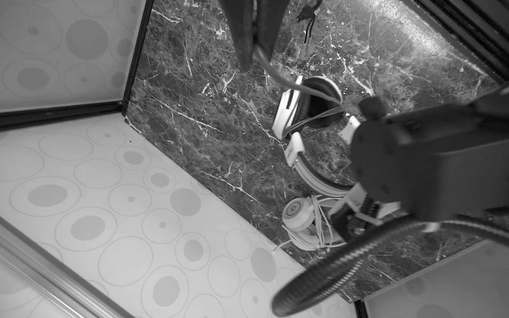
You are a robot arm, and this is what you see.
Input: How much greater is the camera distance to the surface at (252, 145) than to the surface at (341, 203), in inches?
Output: 14.3 inches, approximately.
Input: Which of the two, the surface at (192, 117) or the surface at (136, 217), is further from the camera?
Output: The surface at (192, 117) is deeper.
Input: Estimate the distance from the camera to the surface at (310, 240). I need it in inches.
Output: 21.1 inches, roughly.
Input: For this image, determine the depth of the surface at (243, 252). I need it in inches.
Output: Looks like 23.7 inches.
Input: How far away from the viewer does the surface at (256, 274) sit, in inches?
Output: The camera is 22.6 inches from the surface at (256, 274).
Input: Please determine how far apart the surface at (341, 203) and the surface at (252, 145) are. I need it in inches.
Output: approx 15.4 inches
